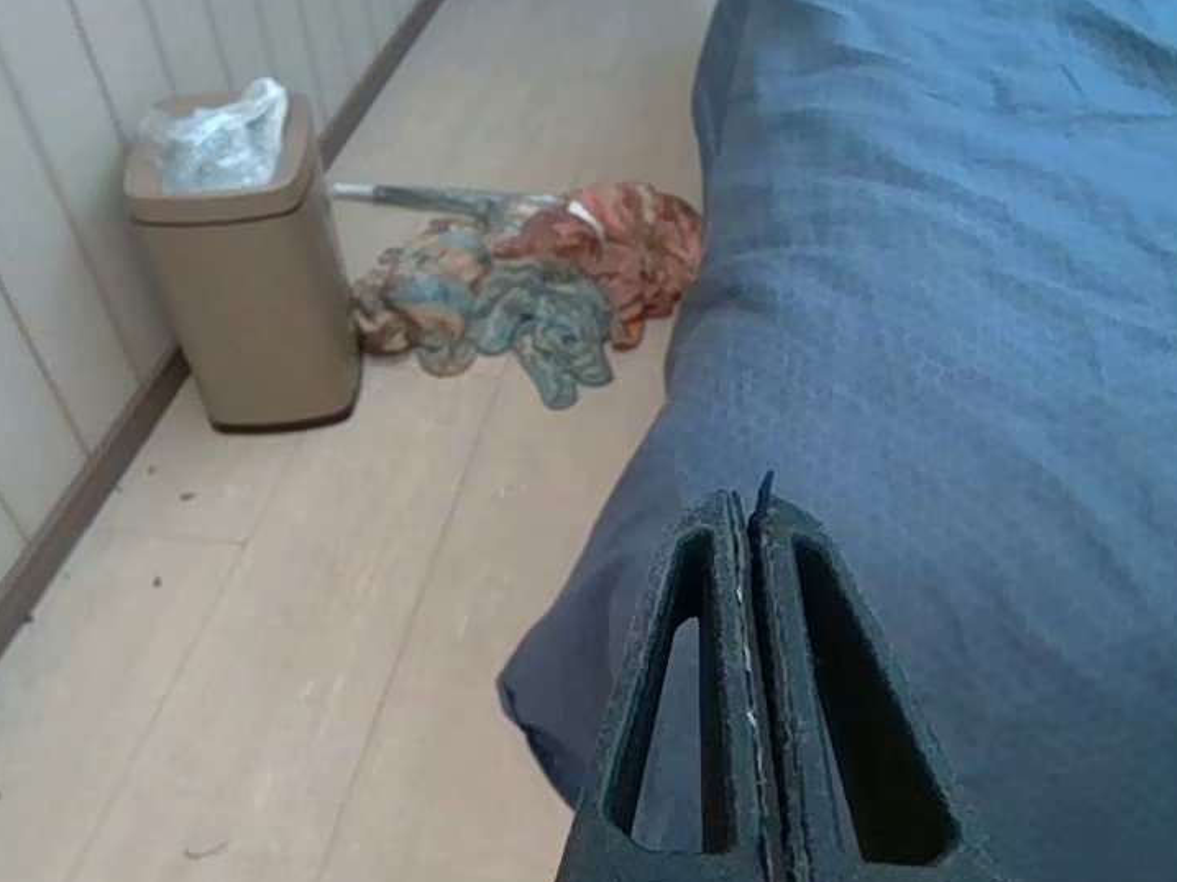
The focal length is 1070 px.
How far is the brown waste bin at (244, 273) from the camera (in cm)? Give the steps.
Actual span ≈ 18.9 cm
Opposite edges: (163, 291), (338, 253)
Span in the image = √((338 − 163)² + (291 − 253)²) = 179 px
Depth = focal length × actual span / span in the image = 1070 × 18.9 / 179 = 113.0 cm
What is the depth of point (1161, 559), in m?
0.359
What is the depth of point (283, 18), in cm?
143.4
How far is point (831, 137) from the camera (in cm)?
50.2
